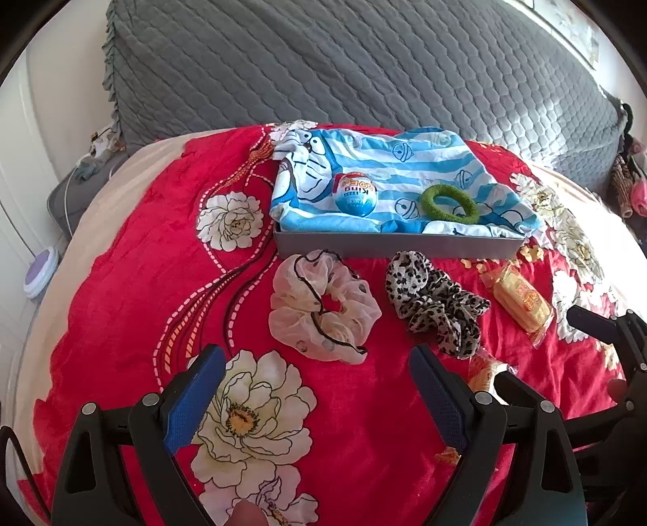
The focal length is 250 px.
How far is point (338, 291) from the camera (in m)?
0.20
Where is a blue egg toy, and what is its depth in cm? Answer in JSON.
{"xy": [355, 194], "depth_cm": 25.4}
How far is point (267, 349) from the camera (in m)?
0.20
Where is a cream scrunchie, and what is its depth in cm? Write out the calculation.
Pixel: (324, 312)
Endpoints: (273, 288), (374, 324)
Span in pixels = √((374 - 273)² + (324 - 288)²) = 107 px
True span ≈ 8.2 cm
Distance from the camera = focal length × true span / span in pixels = 250 × 8.2 / 107 = 19.2 cm
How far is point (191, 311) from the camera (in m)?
0.21
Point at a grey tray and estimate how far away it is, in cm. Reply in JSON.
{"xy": [396, 245], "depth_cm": 24.0}
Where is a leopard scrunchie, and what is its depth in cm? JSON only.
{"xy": [435, 302], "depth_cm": 19.7}
